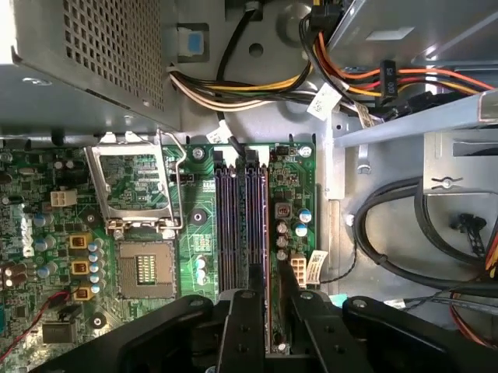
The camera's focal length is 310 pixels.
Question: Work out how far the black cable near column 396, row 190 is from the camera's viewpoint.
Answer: 8.5 inches or so.

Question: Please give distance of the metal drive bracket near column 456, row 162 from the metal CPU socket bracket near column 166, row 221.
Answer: It's about 7.0 inches.

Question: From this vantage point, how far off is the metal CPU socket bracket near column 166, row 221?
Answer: Close to 8.1 inches.

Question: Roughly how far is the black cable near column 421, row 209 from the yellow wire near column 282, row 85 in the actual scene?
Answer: About 4.8 inches, straight-line.

